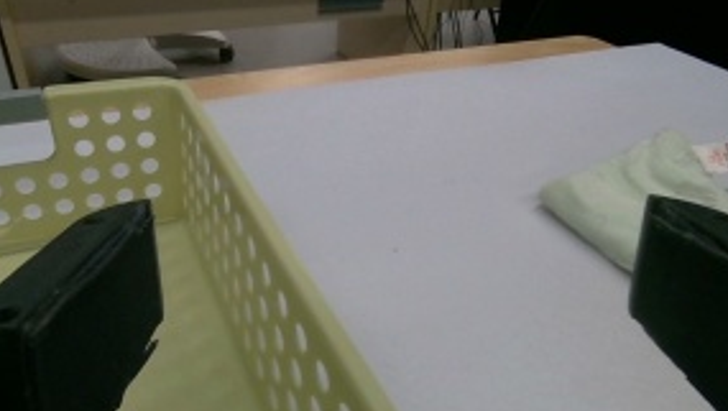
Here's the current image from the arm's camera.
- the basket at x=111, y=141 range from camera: 279 millimetres
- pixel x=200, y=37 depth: 1989 millimetres
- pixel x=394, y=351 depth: 253 millimetres
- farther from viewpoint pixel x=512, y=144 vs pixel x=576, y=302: Pixel x=512, y=144
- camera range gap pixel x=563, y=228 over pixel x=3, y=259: 74 millimetres
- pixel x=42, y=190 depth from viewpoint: 268 millimetres
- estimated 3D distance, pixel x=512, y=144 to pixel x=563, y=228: 104 millimetres
